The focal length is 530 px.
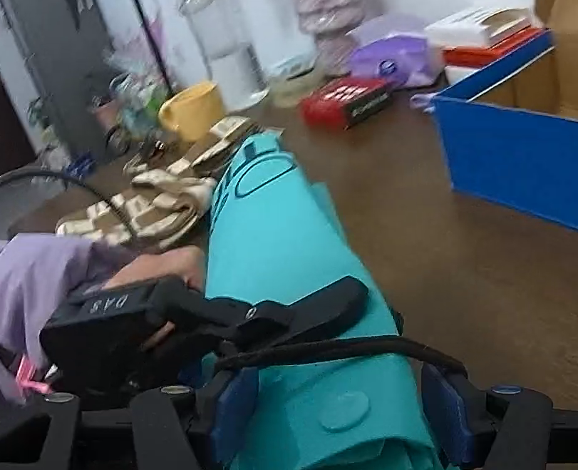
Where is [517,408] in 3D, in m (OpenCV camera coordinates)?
(0.040, 0.031, 0.083)

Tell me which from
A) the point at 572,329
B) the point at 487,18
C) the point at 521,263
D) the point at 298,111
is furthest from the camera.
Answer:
the point at 298,111

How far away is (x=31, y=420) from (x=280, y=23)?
1311 millimetres

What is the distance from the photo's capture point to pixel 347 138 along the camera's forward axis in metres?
0.700

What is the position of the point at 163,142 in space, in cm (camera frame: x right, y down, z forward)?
(-22.5, -16.5, 91.3)

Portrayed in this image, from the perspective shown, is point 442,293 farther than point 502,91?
No

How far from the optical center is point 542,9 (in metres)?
0.515

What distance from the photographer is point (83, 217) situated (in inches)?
27.99

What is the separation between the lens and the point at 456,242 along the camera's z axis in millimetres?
431

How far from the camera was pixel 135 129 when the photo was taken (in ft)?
7.912

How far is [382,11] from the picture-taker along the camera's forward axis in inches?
38.23

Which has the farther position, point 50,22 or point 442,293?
point 50,22

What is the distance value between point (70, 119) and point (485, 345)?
315.6cm

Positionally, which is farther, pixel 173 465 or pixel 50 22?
pixel 50 22

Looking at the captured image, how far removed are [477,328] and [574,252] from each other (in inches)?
4.26

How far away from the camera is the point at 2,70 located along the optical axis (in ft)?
12.573

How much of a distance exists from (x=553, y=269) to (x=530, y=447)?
333 mm

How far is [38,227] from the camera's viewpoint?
0.844 m

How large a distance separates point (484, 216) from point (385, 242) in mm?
93

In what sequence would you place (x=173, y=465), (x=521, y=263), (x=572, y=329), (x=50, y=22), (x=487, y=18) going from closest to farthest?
1. (x=173, y=465)
2. (x=572, y=329)
3. (x=521, y=263)
4. (x=487, y=18)
5. (x=50, y=22)

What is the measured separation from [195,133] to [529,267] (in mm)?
656

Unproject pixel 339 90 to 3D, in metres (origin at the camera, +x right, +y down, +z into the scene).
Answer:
(0.074, -0.221, 0.779)

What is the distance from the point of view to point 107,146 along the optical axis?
3.023 meters
